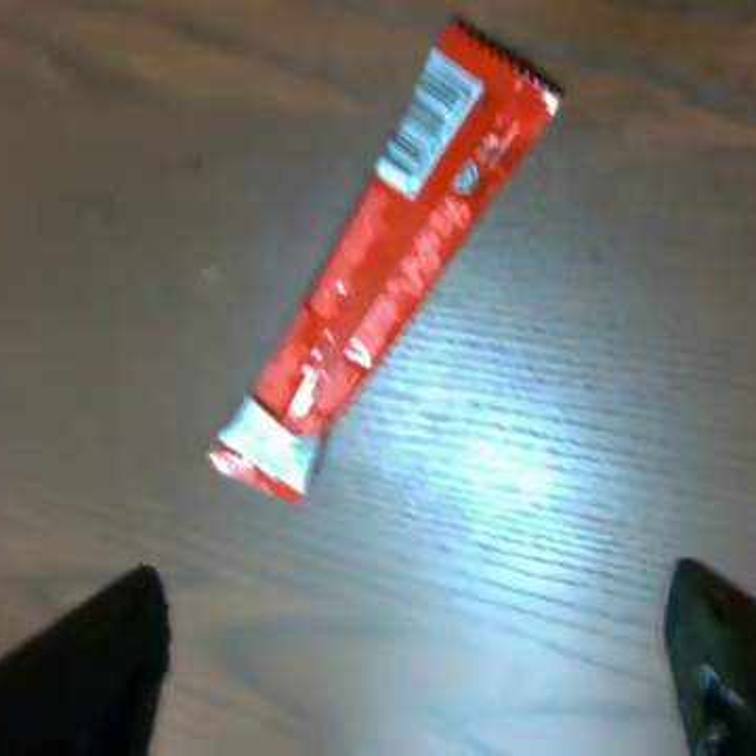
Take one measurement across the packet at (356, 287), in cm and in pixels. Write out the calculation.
True size ≈ 15.9 cm
Opposite edges: (230, 477), (514, 50)
Size in pixels = √((514 - 230)² + (477 - 50)²) = 513 px
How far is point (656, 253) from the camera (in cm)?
17.6
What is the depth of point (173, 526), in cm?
26.9
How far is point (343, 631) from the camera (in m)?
0.265
